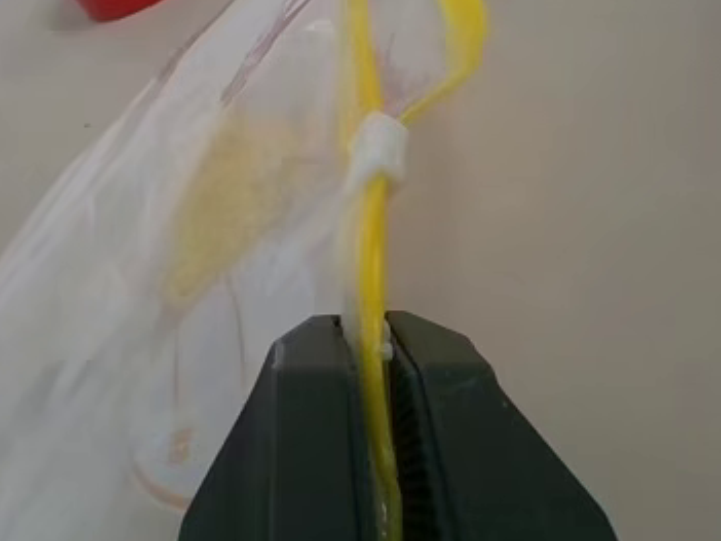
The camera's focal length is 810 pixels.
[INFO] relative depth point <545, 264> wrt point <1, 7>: -33.2 centimetres
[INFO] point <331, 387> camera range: 7.6 centimetres
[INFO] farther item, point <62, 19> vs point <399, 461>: point <62, 19>
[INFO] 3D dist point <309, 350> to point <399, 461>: 1.4 centimetres
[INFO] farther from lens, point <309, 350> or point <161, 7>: point <161, 7>
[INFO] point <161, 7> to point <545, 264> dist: 28.7 centimetres
